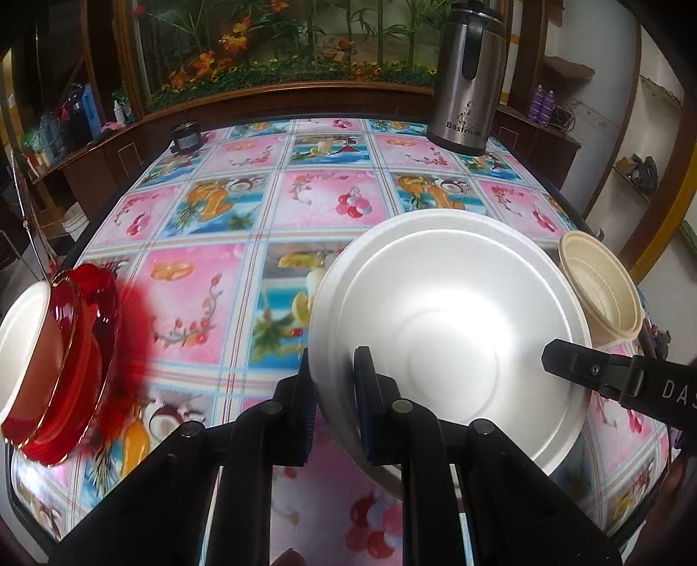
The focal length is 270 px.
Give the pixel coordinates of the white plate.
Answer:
[448, 335]

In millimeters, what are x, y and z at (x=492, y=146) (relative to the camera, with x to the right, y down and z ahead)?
(349, -306, 462)

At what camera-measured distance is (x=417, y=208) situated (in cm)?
29.4

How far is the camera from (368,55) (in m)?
0.878

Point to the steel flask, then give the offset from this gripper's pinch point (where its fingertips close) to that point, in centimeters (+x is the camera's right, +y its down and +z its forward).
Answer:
(468, 78), offset (21.3, -36.4, 16.1)

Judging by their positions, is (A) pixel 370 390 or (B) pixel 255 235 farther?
(B) pixel 255 235

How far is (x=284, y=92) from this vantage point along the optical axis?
940 millimetres

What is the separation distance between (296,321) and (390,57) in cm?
130.5

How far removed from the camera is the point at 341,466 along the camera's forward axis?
0.137 meters

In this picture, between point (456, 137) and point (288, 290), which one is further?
point (456, 137)

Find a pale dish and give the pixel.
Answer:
(19,335)

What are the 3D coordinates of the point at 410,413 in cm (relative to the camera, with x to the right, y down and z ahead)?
(2.3, 3.9, 7.3)

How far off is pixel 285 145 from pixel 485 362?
1.427 ft

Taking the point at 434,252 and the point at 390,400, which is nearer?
the point at 390,400

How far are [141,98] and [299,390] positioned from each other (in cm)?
155.0

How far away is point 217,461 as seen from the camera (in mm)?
64

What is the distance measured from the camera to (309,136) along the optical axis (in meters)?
0.435

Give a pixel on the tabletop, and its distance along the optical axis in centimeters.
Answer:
[243, 218], 28.4 centimeters

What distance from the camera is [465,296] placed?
0.516ft

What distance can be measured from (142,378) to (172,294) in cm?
8.5

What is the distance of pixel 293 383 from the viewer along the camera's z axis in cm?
9.3

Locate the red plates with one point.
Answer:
[69, 362]
